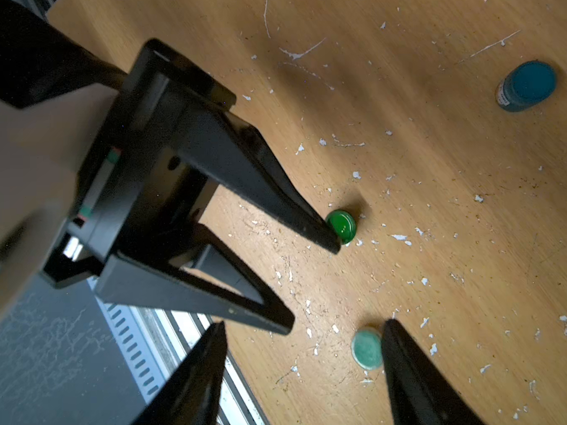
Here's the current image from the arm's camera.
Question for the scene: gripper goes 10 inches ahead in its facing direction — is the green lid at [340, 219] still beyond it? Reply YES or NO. NO
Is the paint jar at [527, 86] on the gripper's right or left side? Aligning the TCP with the paint jar at [527, 86] requires a shift to the right.
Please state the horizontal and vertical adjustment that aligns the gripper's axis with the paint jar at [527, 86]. To center the paint jar at [527, 86] on the tool axis, the gripper moves 0.189 metres right and 0.046 metres up.
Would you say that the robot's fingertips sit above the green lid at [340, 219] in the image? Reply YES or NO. NO.
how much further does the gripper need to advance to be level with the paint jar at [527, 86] The approach-axis offset between the TCP and the paint jar at [527, 86] is 0.178 metres.
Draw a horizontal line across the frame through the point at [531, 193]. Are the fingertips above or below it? The fingertips appear below the point at [531, 193] in the frame.
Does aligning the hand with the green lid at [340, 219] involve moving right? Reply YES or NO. YES
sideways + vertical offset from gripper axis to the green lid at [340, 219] To center the green lid at [340, 219] on the tool axis, the gripper moves 0.041 metres right and 0.071 metres down.
